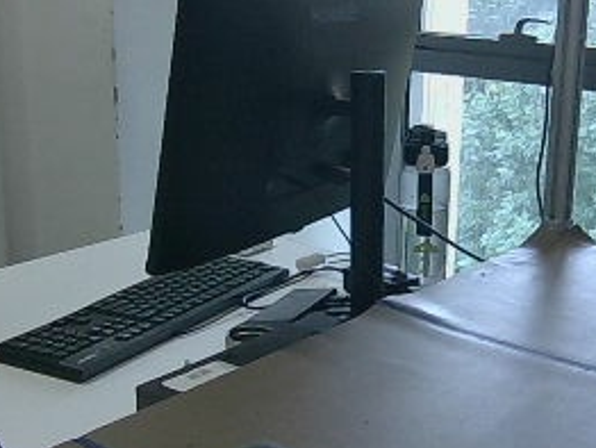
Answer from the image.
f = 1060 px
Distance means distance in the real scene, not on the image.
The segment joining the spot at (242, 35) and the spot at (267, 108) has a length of 0.10 meters.
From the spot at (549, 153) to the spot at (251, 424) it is 0.71 meters.
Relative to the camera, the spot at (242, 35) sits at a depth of 1.13 meters.
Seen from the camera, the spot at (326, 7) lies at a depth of 1.26 meters.
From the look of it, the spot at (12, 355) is 1.26 meters from the camera.
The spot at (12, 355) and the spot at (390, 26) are 0.64 meters apart.
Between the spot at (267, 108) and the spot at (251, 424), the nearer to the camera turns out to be the spot at (251, 424).
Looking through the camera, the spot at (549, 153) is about 1.41 meters away.
